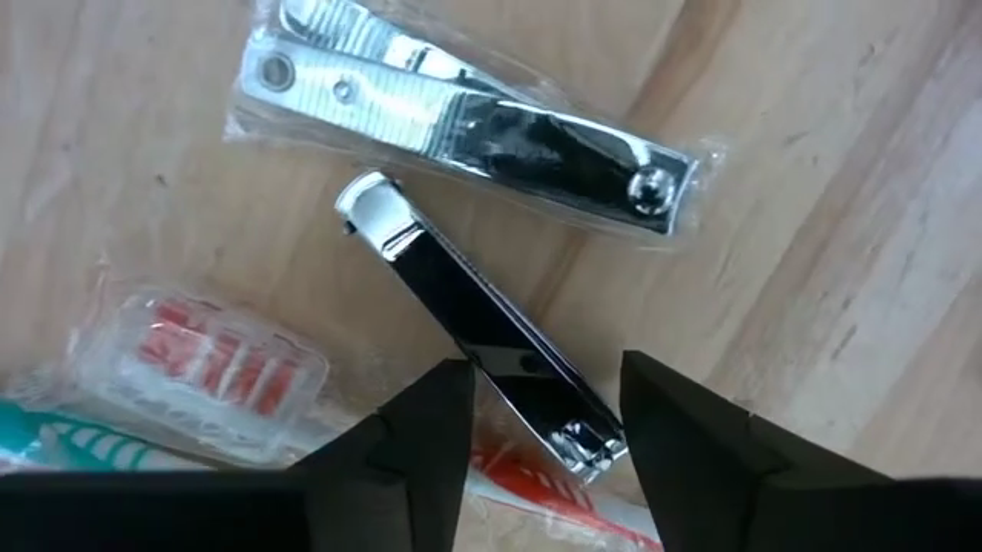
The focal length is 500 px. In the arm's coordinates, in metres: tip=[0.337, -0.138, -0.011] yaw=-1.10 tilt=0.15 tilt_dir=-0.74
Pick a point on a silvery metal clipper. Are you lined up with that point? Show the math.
Silvery metal clipper: at (339, 69)
Spot straight below the gripper: (541, 367)
Gap right in the picture ≈ -0.037 m
Gap up in the picture ≈ 0.060 m
Picture right, in the arm's axes = (cos(yaw), sin(yaw)) = (cos(-1.10), sin(-1.10)) = (0.454, -0.891)
Picture up, in the arm's axes = (-sin(yaw), cos(yaw)) = (0.891, 0.454)
Move = gap right × picture right + gap up × picture up = -0.037 × (0.454, -0.891) + 0.060 × (0.891, 0.454) = (0.037, 0.060) m
Goal = tip + move = (0.337, -0.138) + (0.037, 0.060) = (0.374, -0.078) m
Length of the move = √(0.037² + 0.060²) = 0.070 m
Lined up (within 0.02 m)? 0.070 ≥ 0.02, so no
